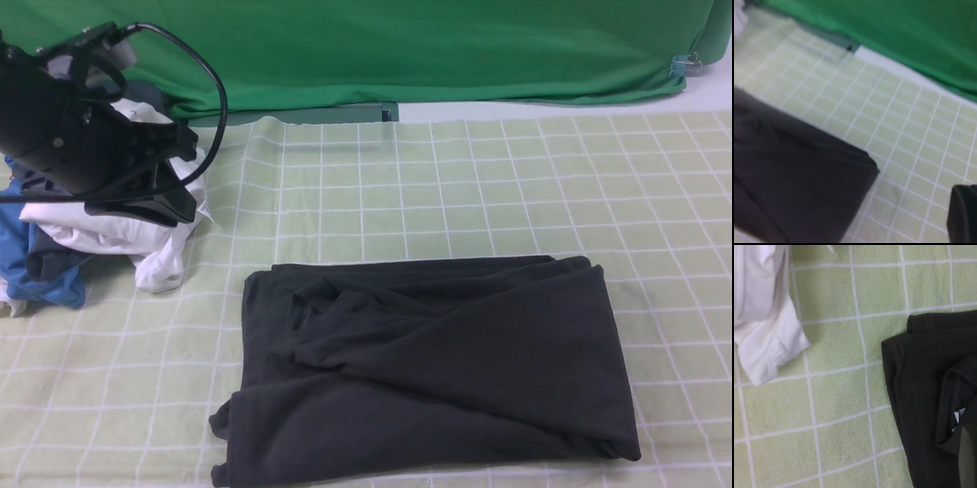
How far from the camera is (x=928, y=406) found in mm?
265

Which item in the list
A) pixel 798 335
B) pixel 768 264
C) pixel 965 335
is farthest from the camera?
pixel 965 335

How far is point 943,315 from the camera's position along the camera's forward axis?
264 mm

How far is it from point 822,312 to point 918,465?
6.13 inches

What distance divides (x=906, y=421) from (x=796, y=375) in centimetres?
10.1

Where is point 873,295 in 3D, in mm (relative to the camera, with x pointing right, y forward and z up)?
(15, 246, 57)

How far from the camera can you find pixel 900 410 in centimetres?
25.8

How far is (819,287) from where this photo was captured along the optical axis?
23.2 centimetres

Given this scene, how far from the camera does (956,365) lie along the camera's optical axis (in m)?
0.258

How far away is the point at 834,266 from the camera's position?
235mm

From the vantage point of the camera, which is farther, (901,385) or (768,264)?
(901,385)

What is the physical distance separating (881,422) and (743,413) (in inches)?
4.24

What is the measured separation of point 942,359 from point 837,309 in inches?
3.96

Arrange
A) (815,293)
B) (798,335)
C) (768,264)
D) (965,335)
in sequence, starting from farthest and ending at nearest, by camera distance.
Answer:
(965,335)
(815,293)
(798,335)
(768,264)

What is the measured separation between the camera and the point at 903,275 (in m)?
0.253

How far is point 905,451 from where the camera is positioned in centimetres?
26.7

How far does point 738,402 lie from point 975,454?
0.176 meters

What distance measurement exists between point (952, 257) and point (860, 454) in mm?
190

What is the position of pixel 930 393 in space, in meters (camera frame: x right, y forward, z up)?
(0.065, 0.264, -0.024)

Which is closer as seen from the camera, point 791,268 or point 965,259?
point 791,268

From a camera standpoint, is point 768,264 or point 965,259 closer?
point 768,264

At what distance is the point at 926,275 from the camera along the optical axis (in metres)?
0.260

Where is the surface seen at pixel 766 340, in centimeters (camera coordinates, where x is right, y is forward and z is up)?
(-5.6, 19.8, 1.6)
